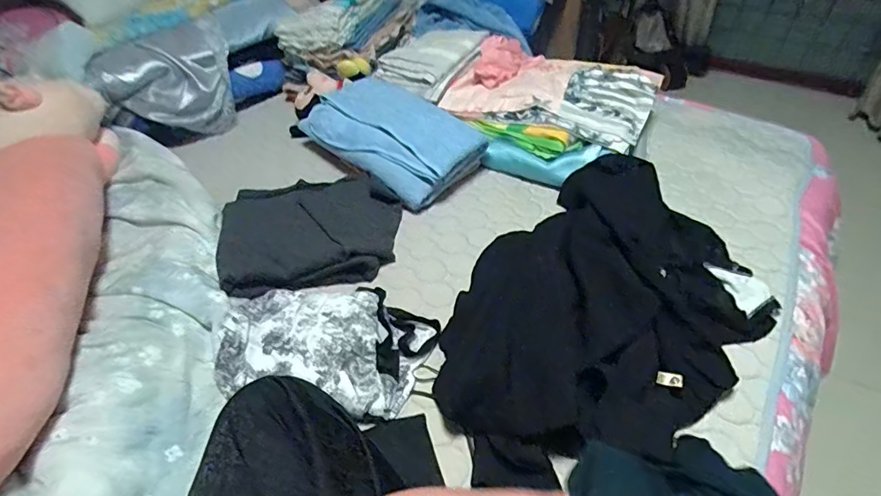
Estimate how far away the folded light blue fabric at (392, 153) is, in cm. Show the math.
Opposite edges: (322, 94), (452, 185)
Physical size ≈ 30.8 cm
Size in the image = √((452 − 322)² + (185 − 94)²) = 159 px
Focal length ≈ 480 px
Depth = focal length × physical size ÷ size in the image = 480 × 30.8 ÷ 159 = 93.0 cm
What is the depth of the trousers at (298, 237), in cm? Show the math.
Opposite edges: (217, 246), (400, 222)
Physical size ≈ 31.5 cm
Size in the image = √((400 − 217)² + (246 − 222)²) = 185 px
Depth = focal length × physical size ÷ size in the image = 480 × 31.5 ÷ 185 = 81.7 cm
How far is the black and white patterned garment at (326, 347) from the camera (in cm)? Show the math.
Opposite edges: (220, 324), (426, 360)
Physical size ≈ 28.6 cm
Size in the image = √((426 − 220)² + (360 − 324)²) = 209 px
Depth = focal length × physical size ÷ size in the image = 480 × 28.6 ÷ 209 = 65.7 cm
